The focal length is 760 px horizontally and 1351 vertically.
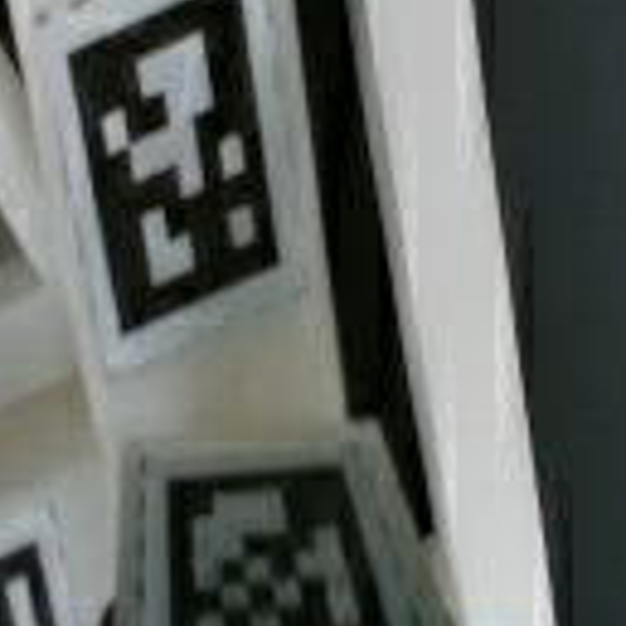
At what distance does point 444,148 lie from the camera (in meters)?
0.165

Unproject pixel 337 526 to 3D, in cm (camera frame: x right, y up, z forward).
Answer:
(0.2, -1.2, 7.7)

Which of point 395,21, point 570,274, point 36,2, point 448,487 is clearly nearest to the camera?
point 36,2

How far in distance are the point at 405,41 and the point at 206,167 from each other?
8.1 centimetres

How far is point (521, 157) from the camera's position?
0.654 feet

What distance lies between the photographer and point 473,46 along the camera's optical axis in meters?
0.161

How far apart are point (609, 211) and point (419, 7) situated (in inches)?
2.99

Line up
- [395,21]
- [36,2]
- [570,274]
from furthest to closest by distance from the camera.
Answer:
[570,274]
[395,21]
[36,2]

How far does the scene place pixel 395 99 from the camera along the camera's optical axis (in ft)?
0.527

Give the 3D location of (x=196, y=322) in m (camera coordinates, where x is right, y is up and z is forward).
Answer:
(-0.014, -0.001, 0.090)

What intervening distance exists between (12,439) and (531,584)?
0.135 meters

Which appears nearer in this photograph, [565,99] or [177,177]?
[177,177]

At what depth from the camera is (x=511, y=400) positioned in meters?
0.181

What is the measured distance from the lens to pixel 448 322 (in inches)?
6.84

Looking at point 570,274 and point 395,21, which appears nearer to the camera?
point 395,21

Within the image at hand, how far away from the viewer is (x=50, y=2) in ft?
0.262

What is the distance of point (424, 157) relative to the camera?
0.164 meters

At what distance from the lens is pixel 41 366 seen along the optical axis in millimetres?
98

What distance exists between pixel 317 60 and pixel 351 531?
116mm

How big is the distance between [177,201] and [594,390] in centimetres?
16.0

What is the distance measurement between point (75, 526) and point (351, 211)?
11.0 centimetres

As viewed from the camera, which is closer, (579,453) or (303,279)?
(303,279)

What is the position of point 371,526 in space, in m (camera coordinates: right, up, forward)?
(0.006, -0.012, 0.078)
